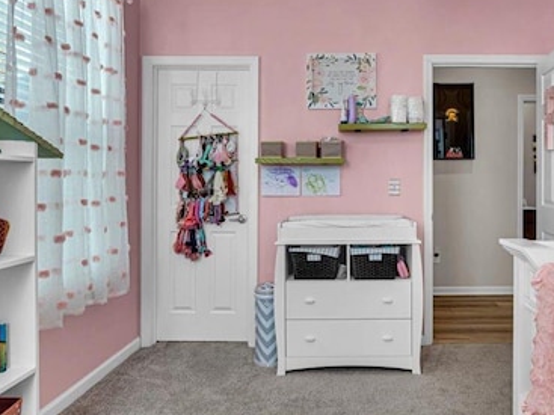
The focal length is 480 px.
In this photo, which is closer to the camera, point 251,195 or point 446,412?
point 446,412

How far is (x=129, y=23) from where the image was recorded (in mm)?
3160

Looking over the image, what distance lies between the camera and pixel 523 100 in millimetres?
4269

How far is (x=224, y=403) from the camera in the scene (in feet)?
8.07

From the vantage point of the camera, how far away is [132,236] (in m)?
3.27

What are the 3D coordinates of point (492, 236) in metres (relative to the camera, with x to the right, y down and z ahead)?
(2.11, 0.28, 4.40)

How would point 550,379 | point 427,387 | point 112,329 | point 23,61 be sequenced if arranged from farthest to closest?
point 112,329
point 427,387
point 23,61
point 550,379

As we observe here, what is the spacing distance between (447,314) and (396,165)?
1.50 metres

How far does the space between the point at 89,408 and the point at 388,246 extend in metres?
1.69

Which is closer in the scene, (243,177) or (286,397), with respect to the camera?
(286,397)

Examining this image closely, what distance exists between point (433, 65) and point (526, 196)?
2082mm

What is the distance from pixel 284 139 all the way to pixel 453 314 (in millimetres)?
2038

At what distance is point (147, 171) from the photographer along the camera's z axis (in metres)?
3.33

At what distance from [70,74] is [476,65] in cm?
243

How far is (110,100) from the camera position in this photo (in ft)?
8.96

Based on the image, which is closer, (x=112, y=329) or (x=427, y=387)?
(x=427, y=387)

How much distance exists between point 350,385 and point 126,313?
1492mm

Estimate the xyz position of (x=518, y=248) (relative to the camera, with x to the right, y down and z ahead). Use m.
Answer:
(0.87, 0.15, 1.62)

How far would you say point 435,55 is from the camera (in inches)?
119

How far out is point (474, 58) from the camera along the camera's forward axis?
2989 mm

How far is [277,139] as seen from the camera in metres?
3.22

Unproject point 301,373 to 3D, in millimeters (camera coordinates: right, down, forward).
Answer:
(151, 938, 2766)

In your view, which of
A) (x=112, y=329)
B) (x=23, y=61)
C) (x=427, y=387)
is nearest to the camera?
(x=23, y=61)
